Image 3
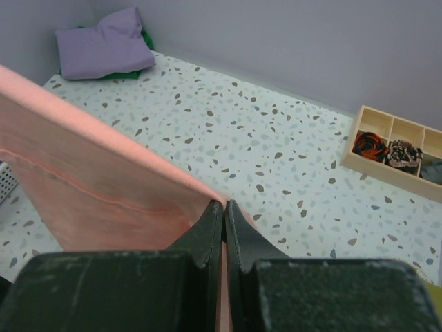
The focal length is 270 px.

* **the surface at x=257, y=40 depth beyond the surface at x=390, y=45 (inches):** 5.1
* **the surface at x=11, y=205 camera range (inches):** 24.1
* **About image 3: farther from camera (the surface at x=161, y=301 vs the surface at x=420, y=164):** surface at x=420, y=164
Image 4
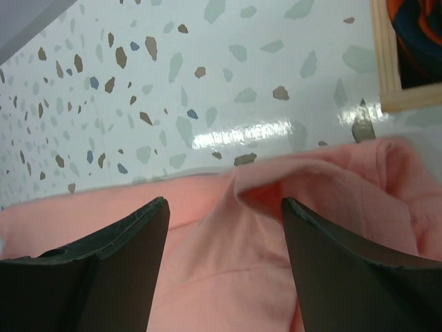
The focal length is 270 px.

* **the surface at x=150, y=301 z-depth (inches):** 4.6
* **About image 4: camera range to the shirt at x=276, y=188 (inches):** 6.3
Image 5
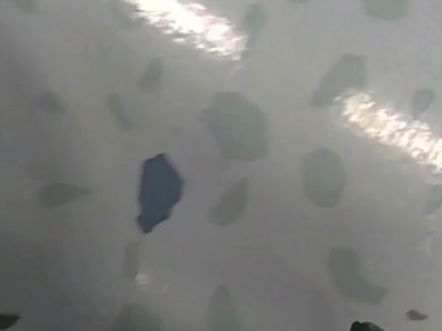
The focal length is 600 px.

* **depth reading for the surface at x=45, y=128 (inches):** 6.5
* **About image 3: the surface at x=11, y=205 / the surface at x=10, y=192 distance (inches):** 1.4
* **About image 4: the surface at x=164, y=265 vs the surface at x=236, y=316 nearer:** surface at x=236, y=316
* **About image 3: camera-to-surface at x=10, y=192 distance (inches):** 24.7
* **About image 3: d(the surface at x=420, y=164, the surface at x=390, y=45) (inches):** 10.6
